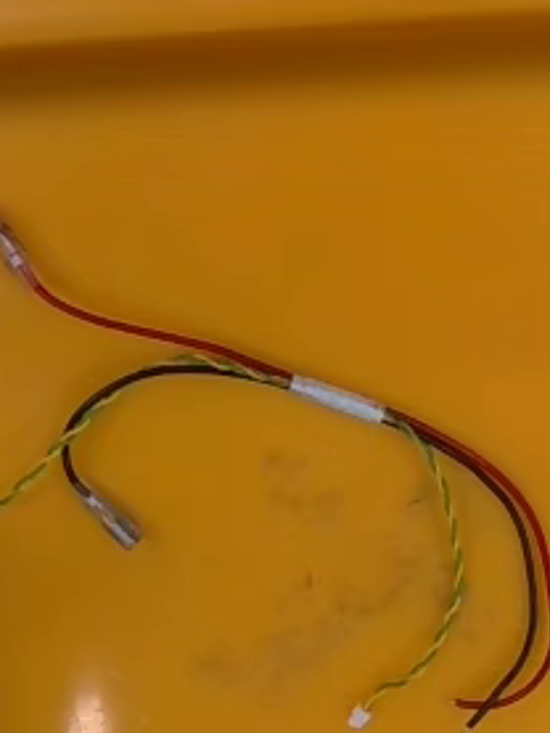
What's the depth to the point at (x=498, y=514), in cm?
26.1
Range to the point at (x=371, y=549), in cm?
26.7
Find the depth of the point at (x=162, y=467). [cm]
26.5
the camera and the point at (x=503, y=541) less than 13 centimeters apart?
No
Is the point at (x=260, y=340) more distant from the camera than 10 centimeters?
Yes
